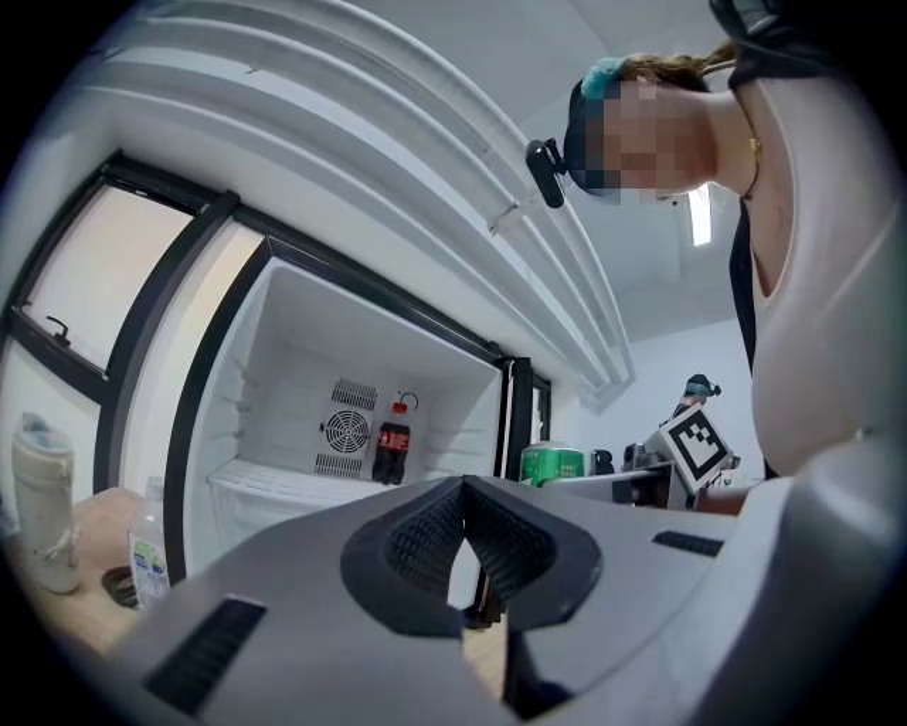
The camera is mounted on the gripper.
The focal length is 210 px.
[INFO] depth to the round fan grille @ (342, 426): 0.37 m
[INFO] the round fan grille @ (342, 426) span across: 0.08 m
